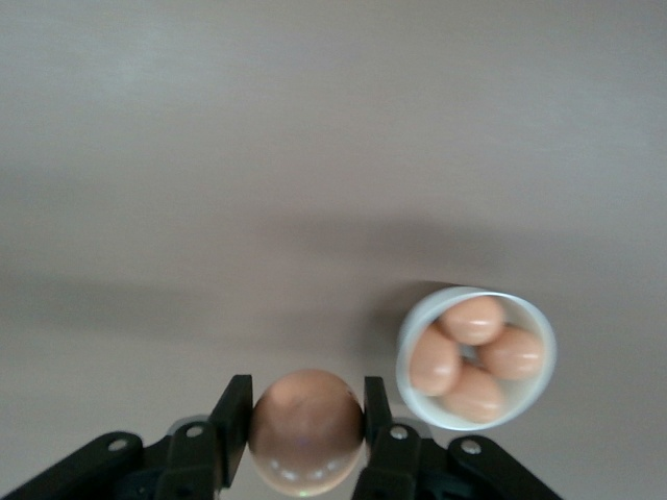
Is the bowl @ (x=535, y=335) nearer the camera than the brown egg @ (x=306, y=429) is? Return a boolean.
false
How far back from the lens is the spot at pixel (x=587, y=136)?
0.314 m
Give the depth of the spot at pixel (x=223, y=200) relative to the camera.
0.300 m
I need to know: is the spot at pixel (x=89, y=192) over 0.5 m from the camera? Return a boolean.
false
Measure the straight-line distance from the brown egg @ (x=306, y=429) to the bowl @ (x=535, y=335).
0.239 m
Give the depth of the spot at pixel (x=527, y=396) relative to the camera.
0.324 m
